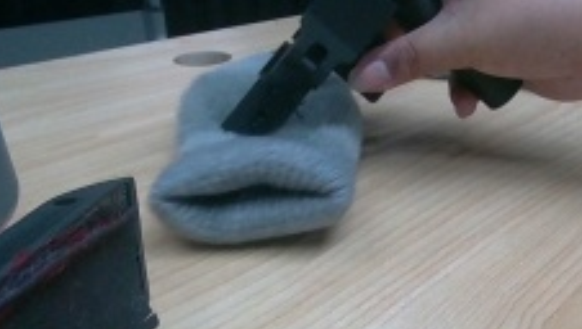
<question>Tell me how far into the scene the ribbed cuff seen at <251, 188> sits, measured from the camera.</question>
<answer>23cm</answer>
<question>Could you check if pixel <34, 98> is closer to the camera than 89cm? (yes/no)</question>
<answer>yes</answer>
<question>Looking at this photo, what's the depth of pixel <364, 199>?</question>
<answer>27cm</answer>
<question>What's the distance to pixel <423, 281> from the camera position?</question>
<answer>21cm</answer>
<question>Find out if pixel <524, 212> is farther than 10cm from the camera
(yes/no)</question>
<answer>yes</answer>
